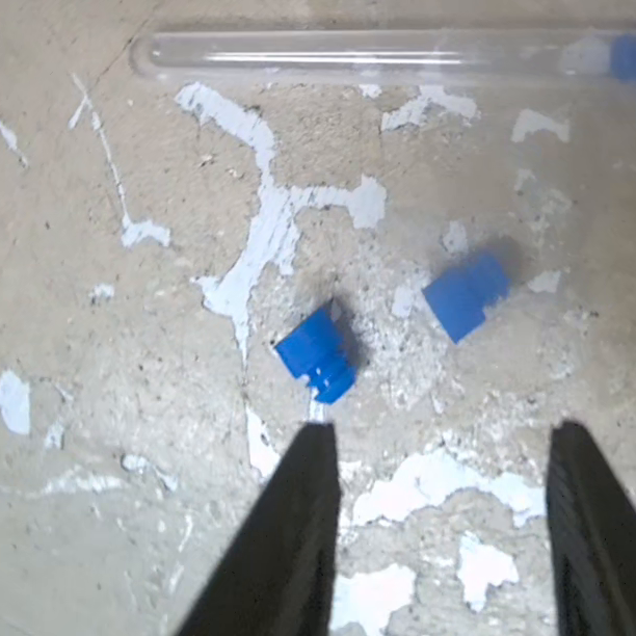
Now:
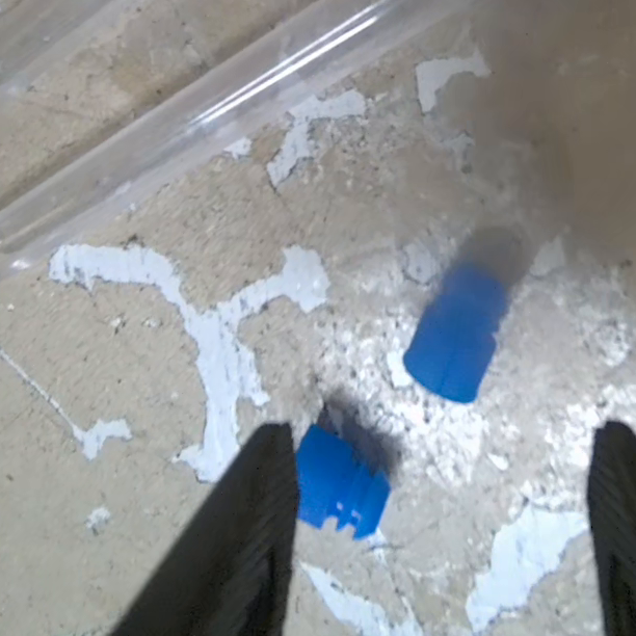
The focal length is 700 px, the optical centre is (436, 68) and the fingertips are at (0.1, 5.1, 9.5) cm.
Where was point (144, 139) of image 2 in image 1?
[306, 46]
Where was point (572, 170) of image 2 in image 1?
[589, 233]
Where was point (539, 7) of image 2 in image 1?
[622, 119]
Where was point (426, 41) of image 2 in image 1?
[538, 96]
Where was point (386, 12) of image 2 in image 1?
[521, 63]
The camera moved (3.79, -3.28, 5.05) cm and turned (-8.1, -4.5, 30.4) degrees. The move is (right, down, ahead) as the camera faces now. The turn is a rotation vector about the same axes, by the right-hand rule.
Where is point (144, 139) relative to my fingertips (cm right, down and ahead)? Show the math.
Same point in image 1: (306, 46)
Lens distortion: small
Without the rotation = (306, 46) rotated by (8.1, 4.5, -30.4) degrees = (340, 6)
Parallax in x = 340 − 144 = 196 px
Pixels from centre = 340 − 436 = -96 px
Depth = (focal length × move right − pixels from centre × move ahead) / parallax = (700 × 3.79 − (-96) × 5.05) / 196 = (2653 − (-484.8)) / 196 = 3137.8 / 196 = 16.0 cm
Right of the camera = (x − centre x) × depth / focal length = (144 − 436) × 16.0 / 700 = -6.7 cm
Down from the camera = (y − centre y) × depth / focal length = (139 − 68) × 16.0 / 700 = 1.6 cm
Offset = (right, down, depth) − fingertips = (-6.7, 1.6, 16.0) − (0.1, 5.1, 9.5) = (-6.8, -3.5, 6.5) cm
Between the fingers? no
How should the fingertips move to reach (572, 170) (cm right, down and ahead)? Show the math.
Same point in image 1: (589, 233)
Lens distortion: small
Without the rotation = (589, 233) rotated by (8.1, 4.5, -30.4) degrees = (681, 24)
Parallax in y = 24 − 170 = -146 px
Pixels from centre = 24 − 68 = -44 px
Depth = (focal length × move down − pixels from centre × move ahead) / parallax = (700 × (-3.28) − (-44) × 5.05) / (-146) = (-2296 − (-222.2)) / (-146) = -2073.8 / (-146) = 14.2 cm
Right of the camera ≈ 2.7 cm
Down from the camera ≈ 1.9 cm
Offset = (right, down, depth) − fingertips = (2.7, 1.9, 14.2) − (0.1, 5.1, 9.5) = (2.6, -3.2, 4.7) cm
Between the fingers? no
